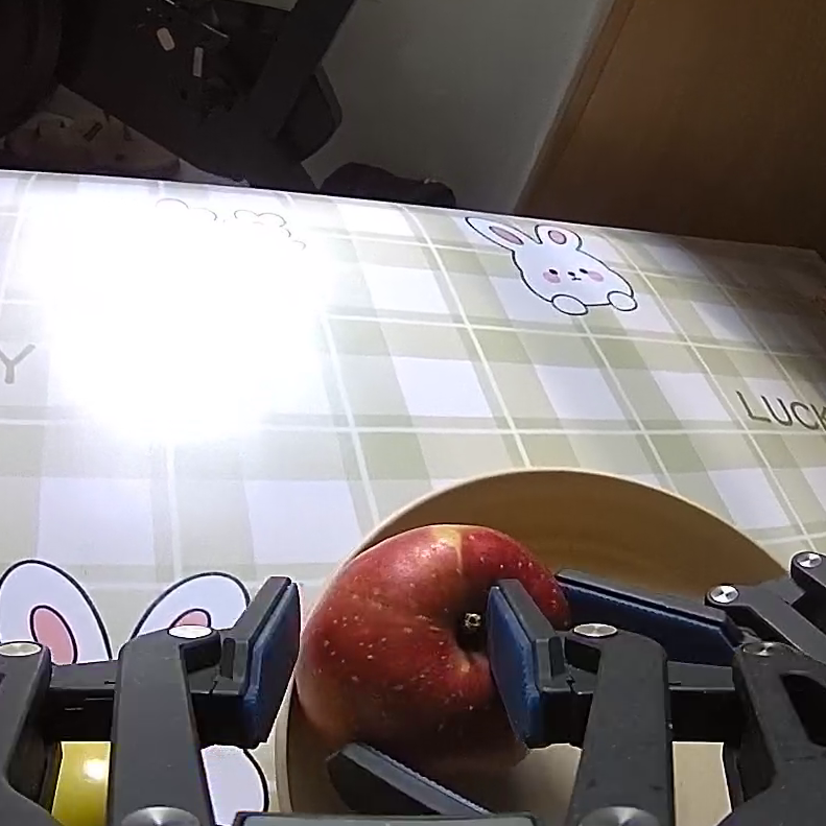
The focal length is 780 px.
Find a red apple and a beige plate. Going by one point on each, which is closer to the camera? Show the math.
Red apple: pixel (391, 671), depth ≈ 15.1 cm
Beige plate: pixel (616, 529), depth ≈ 25.5 cm
Compare the depths: 15.1 < 25.5
Closer: red apple
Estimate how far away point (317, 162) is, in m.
1.193
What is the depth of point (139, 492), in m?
0.236
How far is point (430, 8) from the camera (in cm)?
110.8
